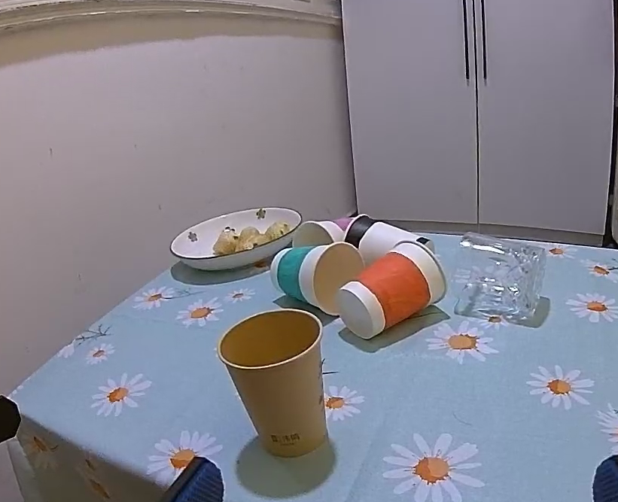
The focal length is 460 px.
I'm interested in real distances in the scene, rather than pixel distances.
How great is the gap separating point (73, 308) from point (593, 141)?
165.0 cm

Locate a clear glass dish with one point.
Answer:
(501, 284)

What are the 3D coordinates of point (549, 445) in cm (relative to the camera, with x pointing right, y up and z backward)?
(16.4, -13.1, -26.6)

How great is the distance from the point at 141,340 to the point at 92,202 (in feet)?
1.565

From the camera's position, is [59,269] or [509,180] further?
[509,180]

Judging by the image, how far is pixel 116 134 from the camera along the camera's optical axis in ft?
2.961

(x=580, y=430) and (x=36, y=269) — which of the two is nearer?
(x=580, y=430)

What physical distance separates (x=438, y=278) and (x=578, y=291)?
174mm

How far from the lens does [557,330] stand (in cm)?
39.2

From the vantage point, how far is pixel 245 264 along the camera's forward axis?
645 millimetres

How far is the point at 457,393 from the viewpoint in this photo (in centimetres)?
33.8

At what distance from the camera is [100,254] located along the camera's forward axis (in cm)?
88.7

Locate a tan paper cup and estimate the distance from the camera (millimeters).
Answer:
(279,390), 278 millimeters

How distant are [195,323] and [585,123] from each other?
1503 millimetres

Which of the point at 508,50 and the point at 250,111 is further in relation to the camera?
the point at 508,50

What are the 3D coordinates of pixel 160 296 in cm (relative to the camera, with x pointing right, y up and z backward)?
(-20.7, -5.5, -61.7)

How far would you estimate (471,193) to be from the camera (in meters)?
1.702

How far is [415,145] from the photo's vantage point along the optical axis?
1.735 m

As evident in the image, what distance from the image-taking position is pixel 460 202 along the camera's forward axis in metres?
1.735
